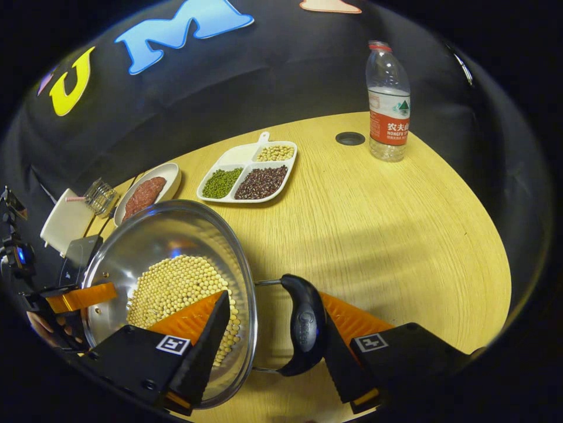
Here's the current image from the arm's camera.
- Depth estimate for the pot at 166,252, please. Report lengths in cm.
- 22.2 centimeters.
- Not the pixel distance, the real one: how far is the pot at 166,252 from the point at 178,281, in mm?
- 55 millimeters.
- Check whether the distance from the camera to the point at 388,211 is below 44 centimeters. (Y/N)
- Y.
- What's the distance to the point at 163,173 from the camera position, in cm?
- 40.7 centimeters.
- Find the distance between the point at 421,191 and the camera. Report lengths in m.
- 0.198 meters.
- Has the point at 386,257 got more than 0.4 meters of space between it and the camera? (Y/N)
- N.
